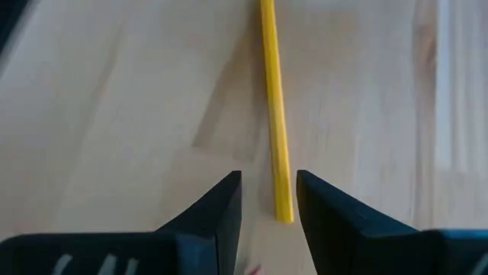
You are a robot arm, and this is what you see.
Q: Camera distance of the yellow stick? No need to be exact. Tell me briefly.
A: Roughly 4 inches from the viewpoint.
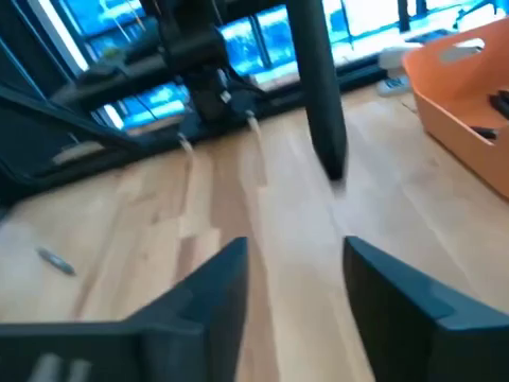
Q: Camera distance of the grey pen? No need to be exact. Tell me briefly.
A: Roughly 15 inches from the viewpoint.
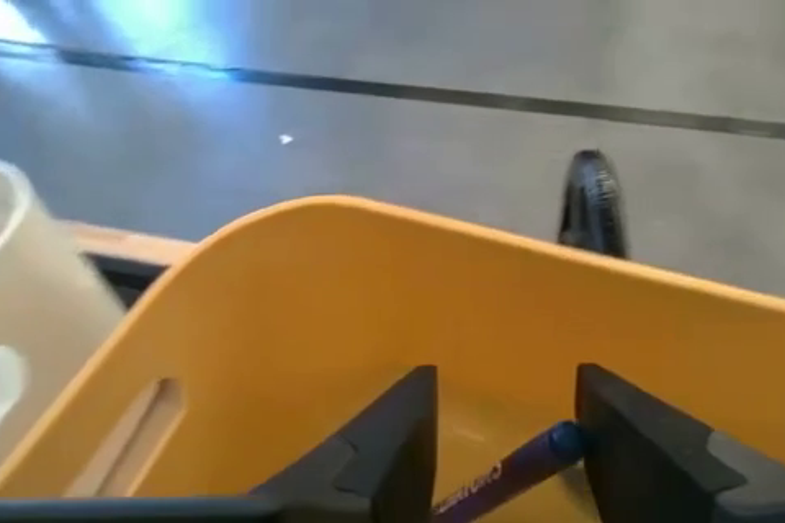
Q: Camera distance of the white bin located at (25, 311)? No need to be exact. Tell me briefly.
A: Roughly 5 inches from the viewpoint.
